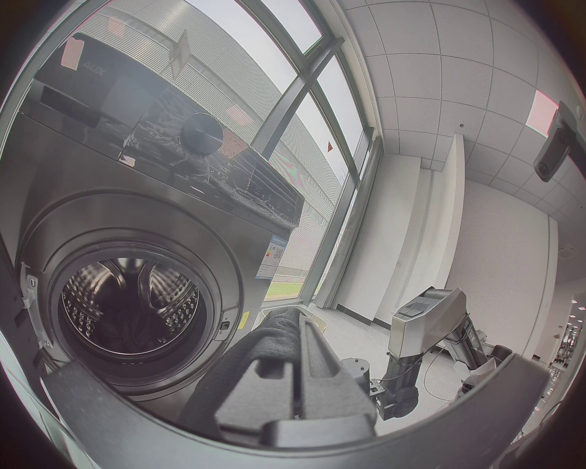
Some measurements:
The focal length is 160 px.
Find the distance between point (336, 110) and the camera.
Looks like 1.49 m.
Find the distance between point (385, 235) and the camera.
Looks like 2.21 m.
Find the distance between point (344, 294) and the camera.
Looks like 2.25 m.
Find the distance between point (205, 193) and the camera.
Looks like 0.21 m.
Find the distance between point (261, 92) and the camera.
Looks like 0.84 m.
